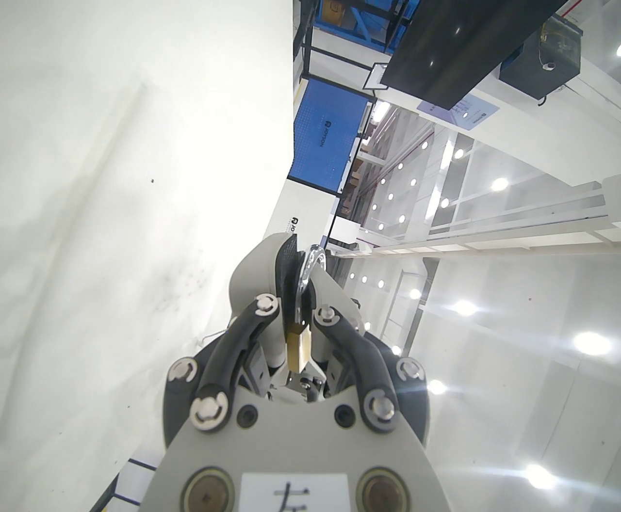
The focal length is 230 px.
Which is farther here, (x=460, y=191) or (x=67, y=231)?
(x=460, y=191)

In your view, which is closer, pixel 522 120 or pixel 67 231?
pixel 67 231

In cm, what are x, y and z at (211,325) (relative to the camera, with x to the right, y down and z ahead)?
(-17.7, 13.7, 45.5)

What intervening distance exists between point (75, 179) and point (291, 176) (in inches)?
125.11

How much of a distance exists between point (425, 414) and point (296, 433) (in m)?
0.038

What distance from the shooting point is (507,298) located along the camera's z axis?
3625mm

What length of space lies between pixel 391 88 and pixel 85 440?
11.521ft

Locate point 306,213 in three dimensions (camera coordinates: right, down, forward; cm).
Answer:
(7.4, -55.6, 304.5)

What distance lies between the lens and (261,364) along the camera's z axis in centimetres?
8.9

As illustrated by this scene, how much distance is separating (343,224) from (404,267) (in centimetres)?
183.1

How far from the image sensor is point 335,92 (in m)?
3.015

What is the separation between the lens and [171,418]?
0.063 meters

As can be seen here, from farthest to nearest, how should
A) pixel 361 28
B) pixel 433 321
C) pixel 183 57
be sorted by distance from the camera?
1. pixel 433 321
2. pixel 361 28
3. pixel 183 57

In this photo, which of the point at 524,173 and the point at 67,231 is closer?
the point at 67,231

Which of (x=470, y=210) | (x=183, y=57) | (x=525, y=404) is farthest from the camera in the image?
(x=470, y=210)

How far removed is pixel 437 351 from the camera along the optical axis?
4385 mm

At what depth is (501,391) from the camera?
10.844 ft

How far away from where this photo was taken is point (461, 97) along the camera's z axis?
199.6 centimetres

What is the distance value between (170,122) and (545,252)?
16.374 ft

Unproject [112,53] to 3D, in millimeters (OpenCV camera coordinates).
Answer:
(-73, -79, 82)

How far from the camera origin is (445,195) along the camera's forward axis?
471.2 centimetres

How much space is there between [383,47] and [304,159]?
1.413 metres

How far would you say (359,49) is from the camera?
235.5 centimetres
